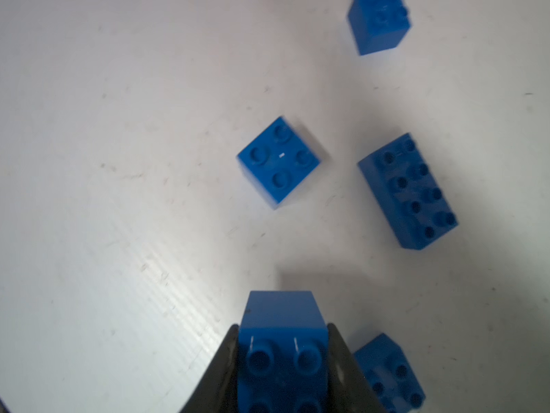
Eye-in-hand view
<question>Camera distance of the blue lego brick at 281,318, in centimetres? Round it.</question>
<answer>9 centimetres</answer>
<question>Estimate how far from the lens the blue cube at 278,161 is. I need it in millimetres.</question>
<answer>118 millimetres</answer>
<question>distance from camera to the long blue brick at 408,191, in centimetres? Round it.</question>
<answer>14 centimetres</answer>
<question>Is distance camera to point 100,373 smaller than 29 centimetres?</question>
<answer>yes</answer>
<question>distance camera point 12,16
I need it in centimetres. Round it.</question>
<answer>15 centimetres</answer>
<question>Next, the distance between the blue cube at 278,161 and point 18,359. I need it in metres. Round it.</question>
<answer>0.18 metres</answer>
